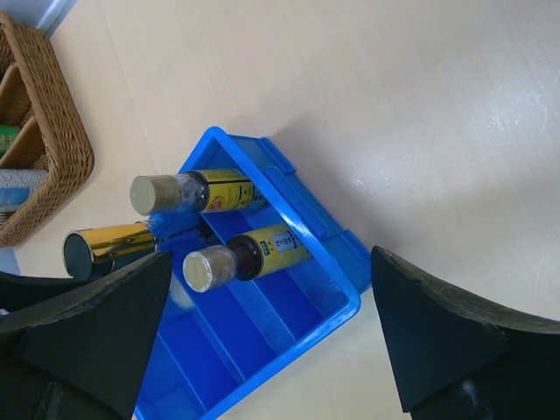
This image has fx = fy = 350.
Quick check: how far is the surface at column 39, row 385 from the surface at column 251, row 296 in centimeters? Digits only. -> 33.7
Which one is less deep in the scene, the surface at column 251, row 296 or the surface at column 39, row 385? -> surface at column 39, row 385
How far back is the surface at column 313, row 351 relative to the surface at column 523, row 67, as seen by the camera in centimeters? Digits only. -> 12.2
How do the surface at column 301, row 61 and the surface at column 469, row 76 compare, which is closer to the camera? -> surface at column 469, row 76
